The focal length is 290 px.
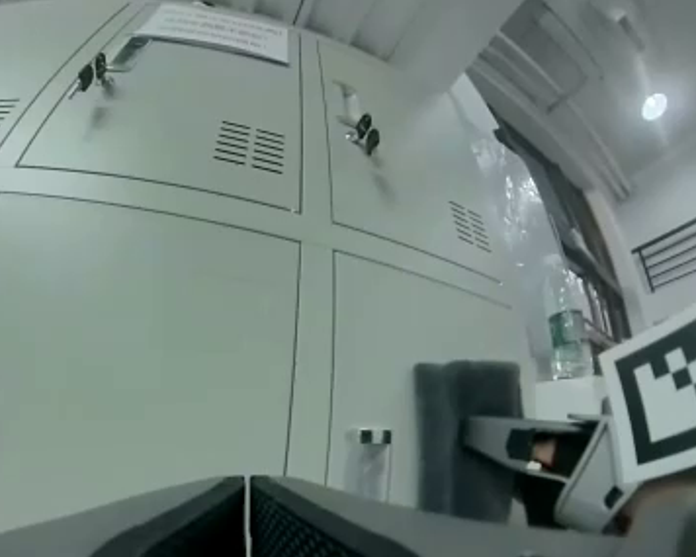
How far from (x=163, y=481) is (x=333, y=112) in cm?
42.6

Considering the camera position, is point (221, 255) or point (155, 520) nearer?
point (155, 520)

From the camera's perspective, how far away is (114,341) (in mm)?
142

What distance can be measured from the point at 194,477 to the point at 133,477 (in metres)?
0.038

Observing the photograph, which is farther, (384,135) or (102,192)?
(384,135)

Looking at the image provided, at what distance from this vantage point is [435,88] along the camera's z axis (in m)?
0.610

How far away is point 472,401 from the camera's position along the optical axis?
23.3 centimetres

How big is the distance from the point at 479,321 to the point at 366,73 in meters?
0.428

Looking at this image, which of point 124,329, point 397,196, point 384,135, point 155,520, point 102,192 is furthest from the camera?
point 384,135

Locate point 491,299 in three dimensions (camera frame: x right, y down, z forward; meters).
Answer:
(0.176, 0.022, 0.370)

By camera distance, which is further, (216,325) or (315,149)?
(315,149)

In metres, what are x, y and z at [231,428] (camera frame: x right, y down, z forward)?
(-0.069, 0.096, 0.161)

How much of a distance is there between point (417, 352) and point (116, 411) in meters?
0.245

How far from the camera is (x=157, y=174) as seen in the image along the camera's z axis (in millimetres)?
210

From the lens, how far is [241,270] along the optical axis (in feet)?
0.695

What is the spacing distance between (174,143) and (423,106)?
44.6 cm

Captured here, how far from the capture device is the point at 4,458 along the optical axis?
73 mm

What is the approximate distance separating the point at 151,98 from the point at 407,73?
0.515 metres

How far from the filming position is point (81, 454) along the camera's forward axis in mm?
103

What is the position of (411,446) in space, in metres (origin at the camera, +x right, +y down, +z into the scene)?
(0.060, 0.134, 0.229)

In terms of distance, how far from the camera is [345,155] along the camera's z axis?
338mm

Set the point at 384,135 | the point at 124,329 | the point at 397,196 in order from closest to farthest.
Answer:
the point at 124,329
the point at 397,196
the point at 384,135

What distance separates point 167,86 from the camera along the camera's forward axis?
26.1cm
